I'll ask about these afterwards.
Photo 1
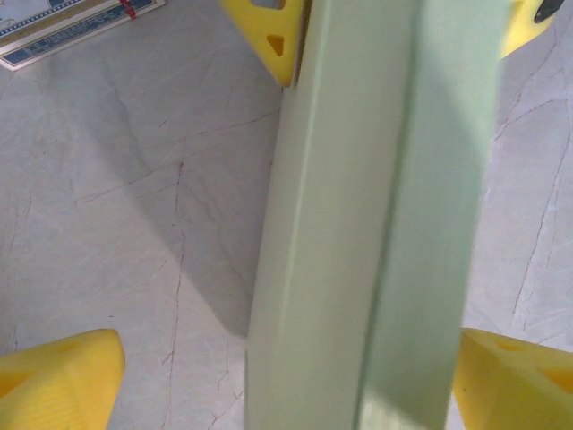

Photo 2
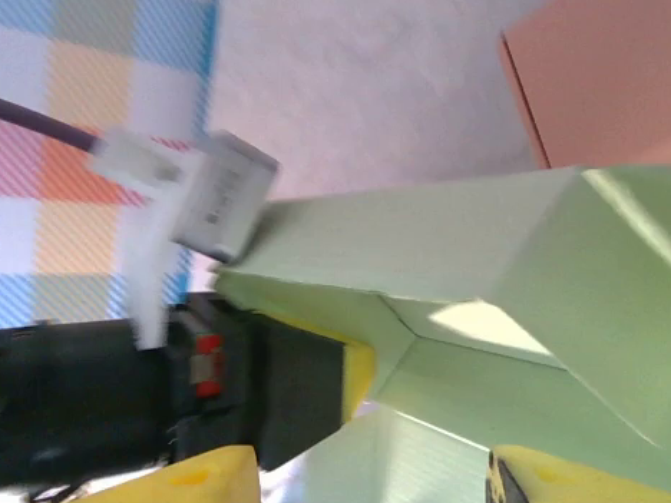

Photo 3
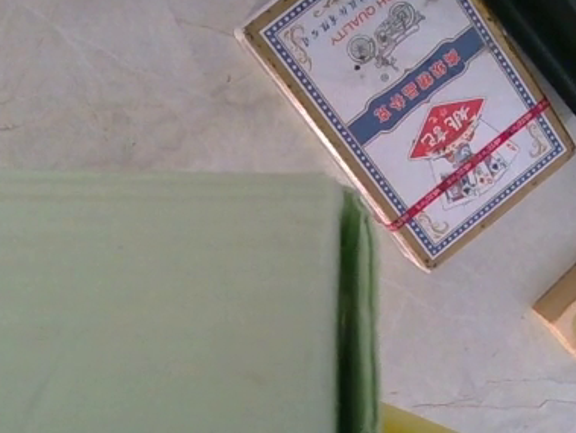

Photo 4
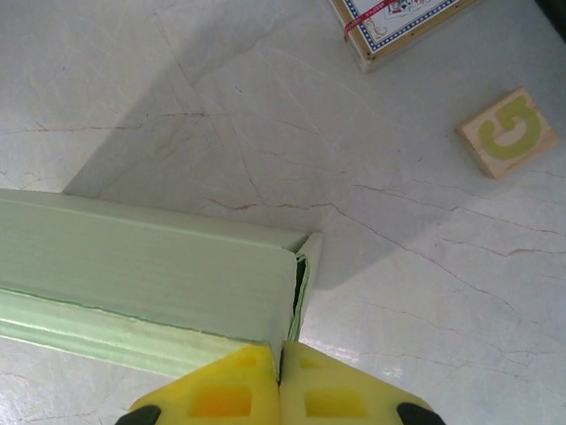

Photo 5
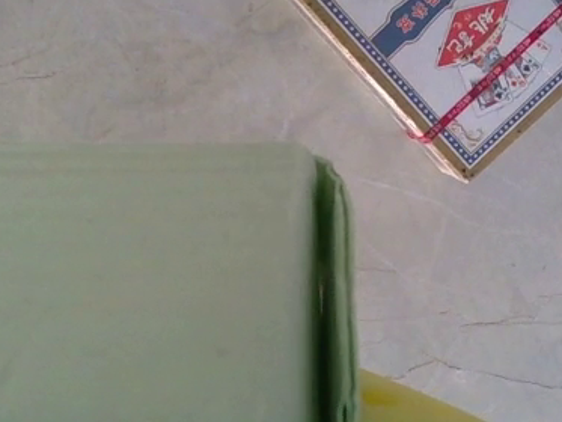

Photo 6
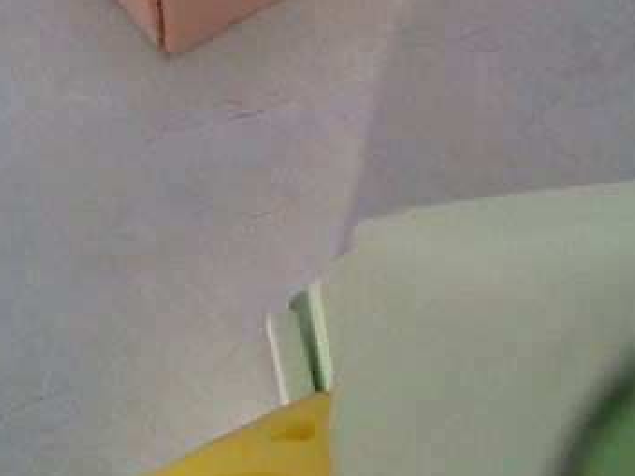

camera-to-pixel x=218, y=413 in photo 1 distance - 0.177 m
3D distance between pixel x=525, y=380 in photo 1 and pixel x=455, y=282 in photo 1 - 0.023 m
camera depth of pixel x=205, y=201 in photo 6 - 0.178 m
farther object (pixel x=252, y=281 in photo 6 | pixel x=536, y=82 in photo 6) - pixel x=536, y=82 in photo 6
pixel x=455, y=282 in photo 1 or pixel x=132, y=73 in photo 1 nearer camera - pixel x=455, y=282 in photo 1
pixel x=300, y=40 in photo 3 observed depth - 0.157 m
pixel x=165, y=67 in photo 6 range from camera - 0.186 m
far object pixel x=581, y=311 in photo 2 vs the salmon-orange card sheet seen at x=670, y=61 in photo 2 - the salmon-orange card sheet seen at x=670, y=61 in photo 2
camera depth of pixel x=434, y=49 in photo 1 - 0.062 m
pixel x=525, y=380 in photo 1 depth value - 0.065 m
